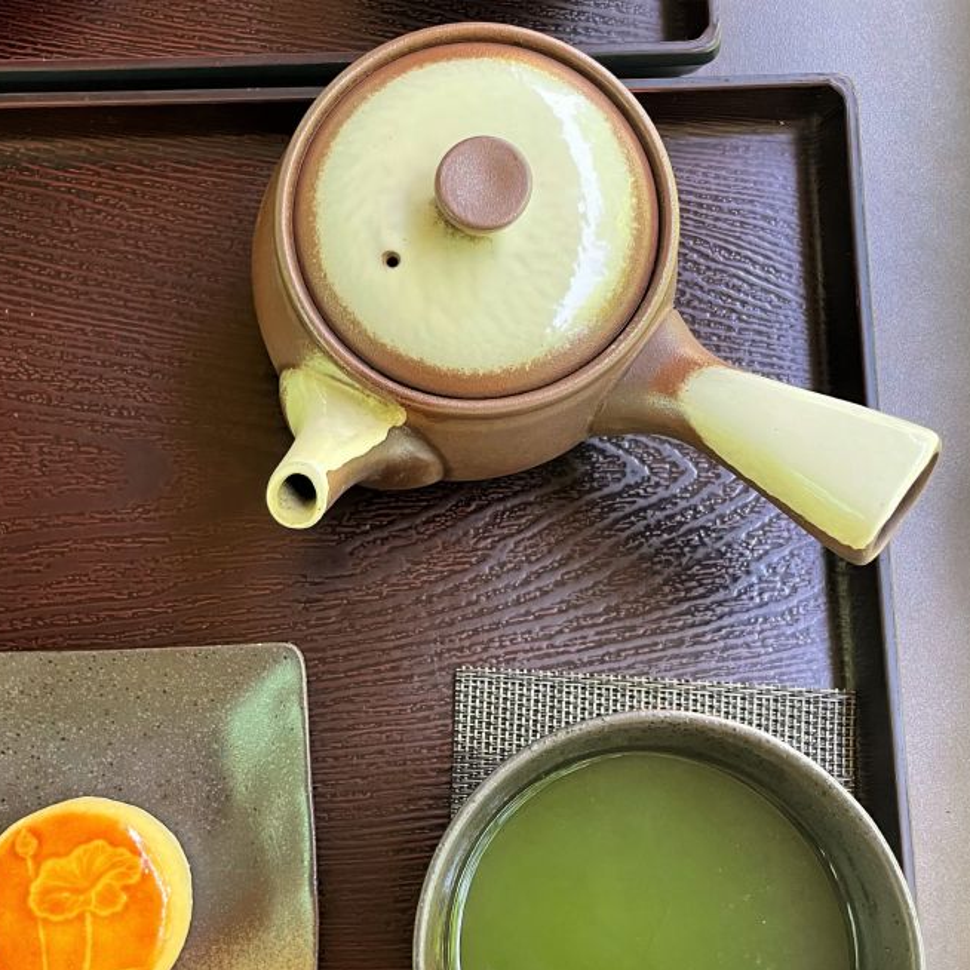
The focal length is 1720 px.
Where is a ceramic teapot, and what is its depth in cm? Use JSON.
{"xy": [519, 295], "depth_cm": 36.9}
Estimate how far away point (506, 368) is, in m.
0.373
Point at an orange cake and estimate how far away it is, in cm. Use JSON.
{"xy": [80, 909], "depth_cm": 42.1}
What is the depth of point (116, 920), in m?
0.415
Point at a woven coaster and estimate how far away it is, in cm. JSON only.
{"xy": [595, 697], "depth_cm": 43.5}
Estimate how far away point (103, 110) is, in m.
0.445
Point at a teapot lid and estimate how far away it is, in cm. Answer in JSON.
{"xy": [476, 218], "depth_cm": 35.6}
